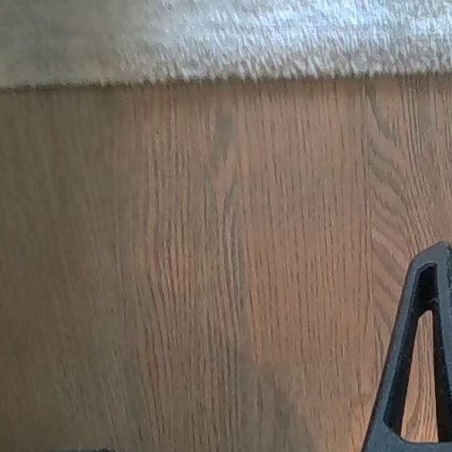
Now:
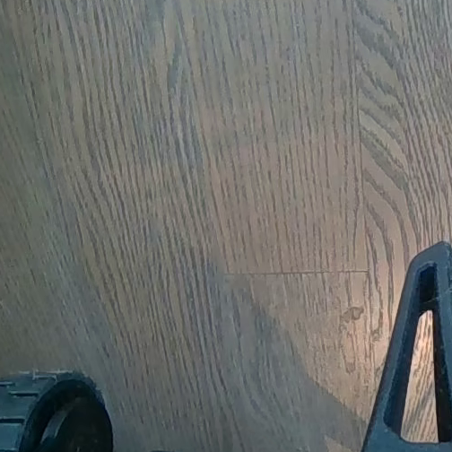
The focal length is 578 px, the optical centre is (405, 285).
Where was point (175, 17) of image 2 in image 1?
[236, 159]
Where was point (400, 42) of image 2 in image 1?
[404, 177]
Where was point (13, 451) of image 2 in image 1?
out of view
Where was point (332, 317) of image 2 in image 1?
[343, 402]
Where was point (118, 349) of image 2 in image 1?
[152, 433]
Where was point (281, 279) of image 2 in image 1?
[301, 367]
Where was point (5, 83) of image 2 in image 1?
[99, 206]
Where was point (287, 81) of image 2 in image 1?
[317, 205]
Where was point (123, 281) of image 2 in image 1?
[165, 369]
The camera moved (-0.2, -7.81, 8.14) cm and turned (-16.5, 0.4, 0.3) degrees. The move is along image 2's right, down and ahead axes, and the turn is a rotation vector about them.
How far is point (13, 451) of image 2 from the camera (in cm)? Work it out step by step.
Match in image 1: out of view, so can't triangulate
Depth ≈ 42.1 cm
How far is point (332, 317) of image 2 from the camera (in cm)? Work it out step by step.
Match in image 1: (343, 402)
Lens distortion: small
With the camera's turn undone = (343, 402) rotated by (16.5, -0.4, -0.3) degrees = (340, 234)
Shift in y = 234 − 317 = -83 px
Pixels from centre = 234 − 285 = -51 px
Depth = (focal length × move down − pixels from centre × move ahead) ÷ shift = (578 × (-7.81) − (-51) × 8.14) ÷ (-83) = (-4514.18 − (-415.14)) ÷ (-83) = -4099.04 ÷ (-83) = 49.4 cm
